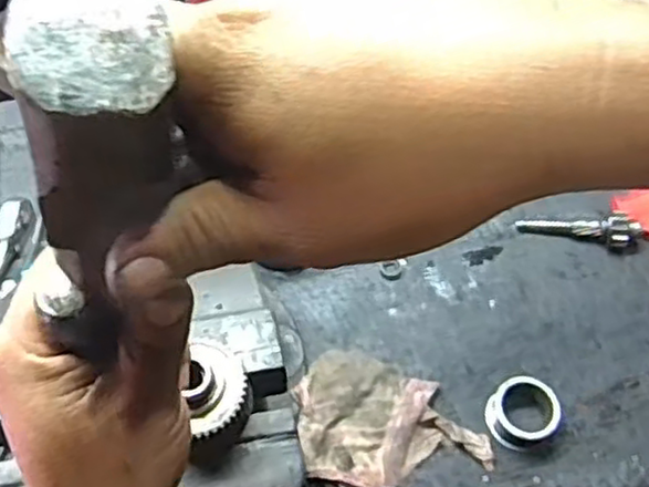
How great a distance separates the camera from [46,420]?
0.973ft

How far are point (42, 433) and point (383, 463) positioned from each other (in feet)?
1.535

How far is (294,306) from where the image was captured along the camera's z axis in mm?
817

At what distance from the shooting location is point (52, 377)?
29.8cm

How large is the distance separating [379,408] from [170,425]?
0.446m

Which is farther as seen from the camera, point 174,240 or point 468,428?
point 468,428

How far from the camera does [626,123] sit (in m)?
0.200

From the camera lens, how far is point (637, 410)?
78.1 cm

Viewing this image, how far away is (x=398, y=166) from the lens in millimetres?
206

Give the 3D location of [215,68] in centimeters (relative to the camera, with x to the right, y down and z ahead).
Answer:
(-2.9, -4.6, 20.6)

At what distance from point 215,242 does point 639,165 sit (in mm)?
117

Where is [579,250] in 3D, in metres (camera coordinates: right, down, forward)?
(0.274, 0.008, 0.849)

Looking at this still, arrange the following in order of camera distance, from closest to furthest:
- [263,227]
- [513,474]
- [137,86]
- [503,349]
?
[137,86] < [263,227] < [513,474] < [503,349]

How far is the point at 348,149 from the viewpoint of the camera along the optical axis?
204mm

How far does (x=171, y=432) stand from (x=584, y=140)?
0.640 ft

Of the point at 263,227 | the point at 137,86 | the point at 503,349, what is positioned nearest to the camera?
the point at 137,86

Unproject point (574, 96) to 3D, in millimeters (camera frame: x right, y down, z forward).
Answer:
(62, -37, 198)

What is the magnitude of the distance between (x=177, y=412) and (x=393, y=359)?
1.652ft

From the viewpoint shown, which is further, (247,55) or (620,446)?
(620,446)

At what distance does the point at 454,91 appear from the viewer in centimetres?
20.0

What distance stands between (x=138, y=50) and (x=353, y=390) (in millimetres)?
577

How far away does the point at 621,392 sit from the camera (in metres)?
0.791
